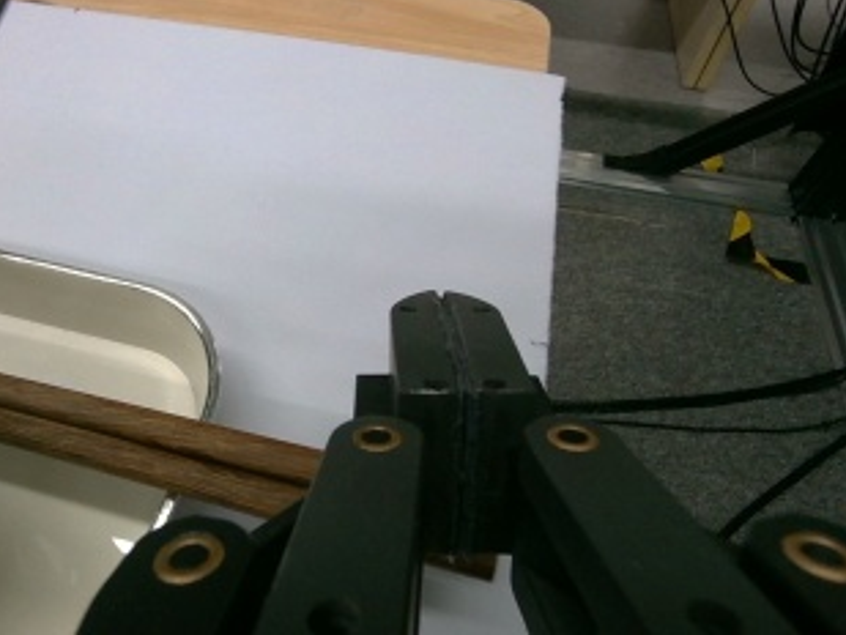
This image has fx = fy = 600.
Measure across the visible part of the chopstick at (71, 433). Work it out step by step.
Real span ≈ 1.2 cm
Edge pixels: (66, 457), (81, 396)
Span in the image = √((81 - 66)² + (457 - 396)²) = 63 px
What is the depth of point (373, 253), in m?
0.169
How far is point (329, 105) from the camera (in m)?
0.208
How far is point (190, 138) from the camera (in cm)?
19.6
